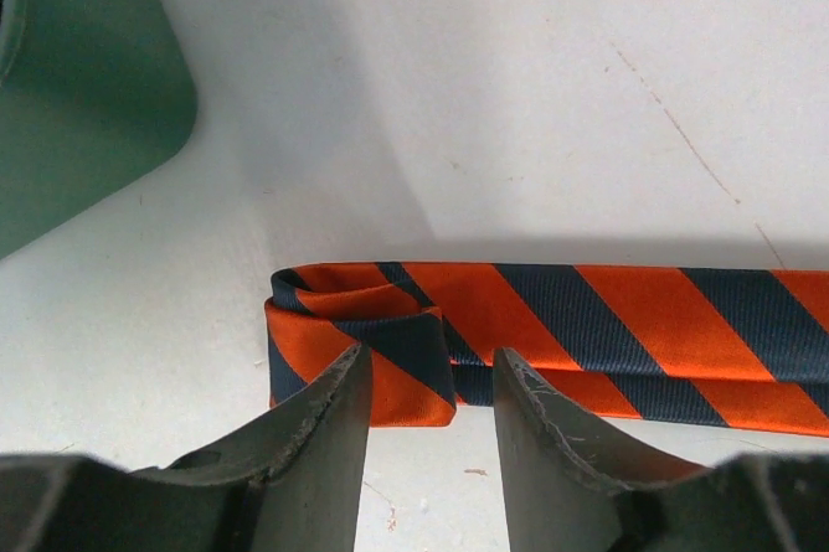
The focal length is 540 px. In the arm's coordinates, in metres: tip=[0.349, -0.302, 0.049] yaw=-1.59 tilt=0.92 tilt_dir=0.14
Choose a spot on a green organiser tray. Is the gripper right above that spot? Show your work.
Green organiser tray: pixel (68, 118)
Spot straight below the gripper: (431, 355)
Gap right in the picture ≈ -0.101 m
Gap up in the picture ≈ 0.068 m
Picture right, in the arm's axes = (cos(yaw), sin(yaw)) = (cos(-1.59), sin(-1.59)) = (-0.019, -1.000)
Picture up, in the arm's axes = (-sin(yaw), cos(yaw)) = (1.000, -0.019)
Move = gap right × picture right + gap up × picture up = -0.101 × (-0.019, -1.000) + 0.068 × (1.000, -0.019) = (0.070, 0.100) m
New position = tip + move = (0.349, -0.302) + (0.070, 0.100) = (0.419, -0.202) m
Length of the move = √(0.070² + 0.100²) = 0.122 m
Lined up (within 0.02 m)? 0.122 ≥ 0.02, so no
